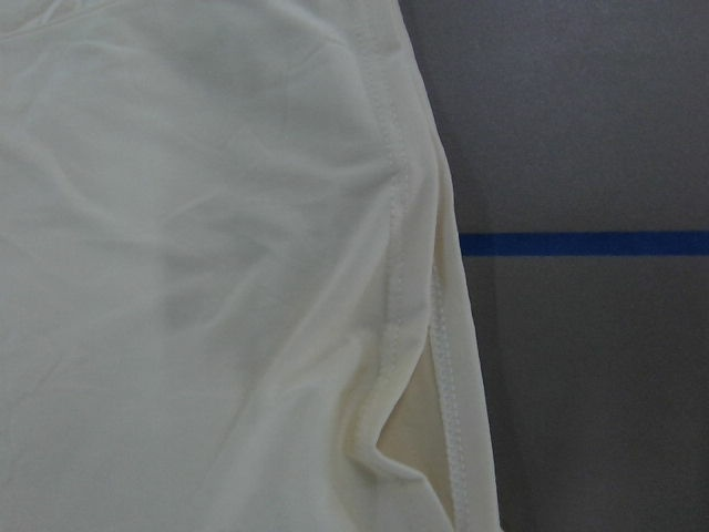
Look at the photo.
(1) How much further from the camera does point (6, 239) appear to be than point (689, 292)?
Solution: 44 millimetres
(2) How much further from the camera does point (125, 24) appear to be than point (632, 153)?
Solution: 35 millimetres
